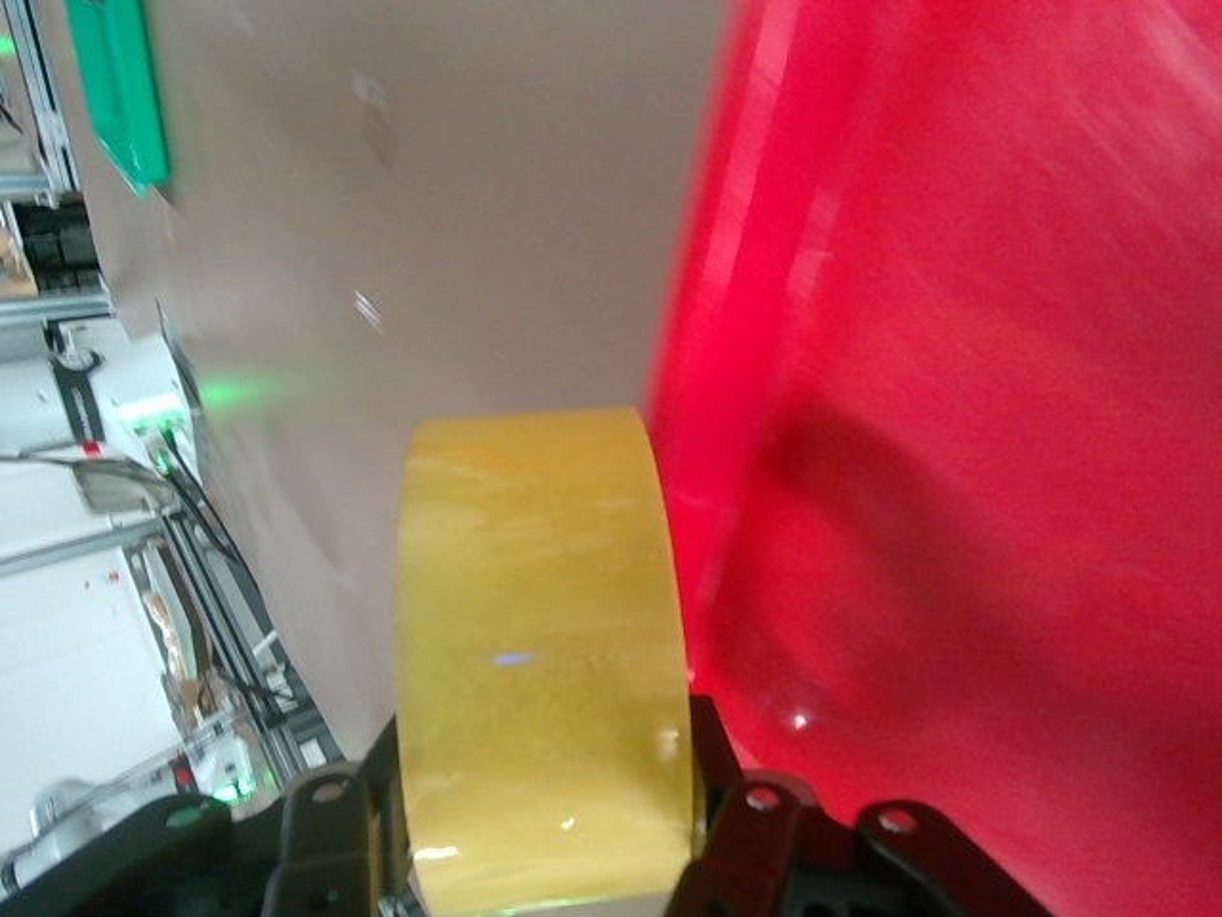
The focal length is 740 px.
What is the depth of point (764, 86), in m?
0.174
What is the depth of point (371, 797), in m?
0.120
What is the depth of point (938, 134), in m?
0.169
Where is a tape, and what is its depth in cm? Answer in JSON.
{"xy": [545, 730], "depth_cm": 11.8}
